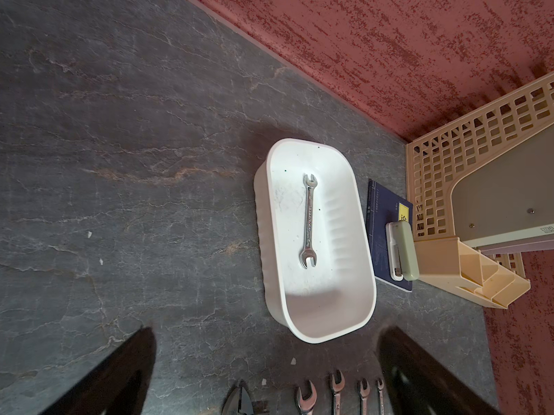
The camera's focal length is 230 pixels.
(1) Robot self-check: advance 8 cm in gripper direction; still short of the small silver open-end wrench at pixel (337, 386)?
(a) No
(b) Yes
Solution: (b)
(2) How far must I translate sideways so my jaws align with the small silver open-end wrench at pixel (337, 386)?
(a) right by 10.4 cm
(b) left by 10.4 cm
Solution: (a)
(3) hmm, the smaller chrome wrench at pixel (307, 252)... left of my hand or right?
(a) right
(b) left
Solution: (a)
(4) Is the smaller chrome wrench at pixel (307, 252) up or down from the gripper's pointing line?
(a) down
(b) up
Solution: (a)
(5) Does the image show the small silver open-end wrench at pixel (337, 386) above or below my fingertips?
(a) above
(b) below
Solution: (b)
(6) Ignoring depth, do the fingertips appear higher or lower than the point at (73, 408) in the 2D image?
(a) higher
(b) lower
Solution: (a)
